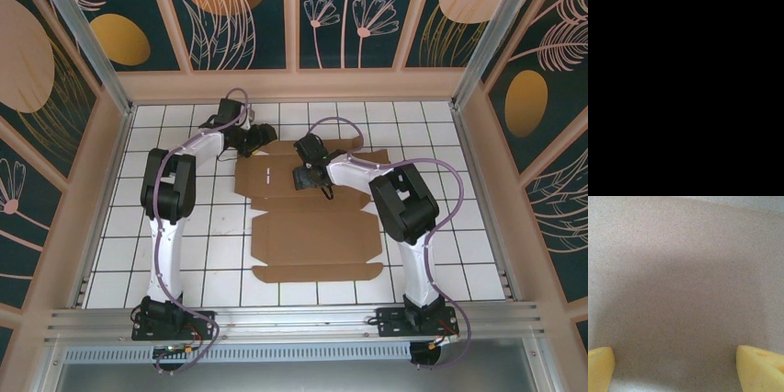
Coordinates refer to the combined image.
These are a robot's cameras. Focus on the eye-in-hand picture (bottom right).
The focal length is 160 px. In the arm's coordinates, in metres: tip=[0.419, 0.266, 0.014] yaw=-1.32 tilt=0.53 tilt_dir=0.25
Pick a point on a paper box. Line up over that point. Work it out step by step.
Paper box: pixel (670, 269)
Going straight down, the gripper lands at: (673, 354)
Gap right in the picture ≈ -0.001 m
Gap up in the picture ≈ 0.050 m
Picture right, in the arm's axes = (cos(yaw), sin(yaw)) = (cos(-1.32), sin(-1.32)) = (0.248, -0.969)
Picture up, in the arm's axes = (-sin(yaw), cos(yaw)) = (0.969, 0.248)
Move = gap right × picture right + gap up × picture up = -0.001 × (0.248, -0.969) + 0.050 × (0.969, 0.248) = (0.048, 0.013) m
New position = tip + move = (0.419, 0.266) + (0.048, 0.013) = (0.467, 0.279) m
Distance to move = √(0.048² + 0.013²) = 0.050 m
Lined up before the move (within 0.02 m)? 0.050 ≥ 0.02, so no
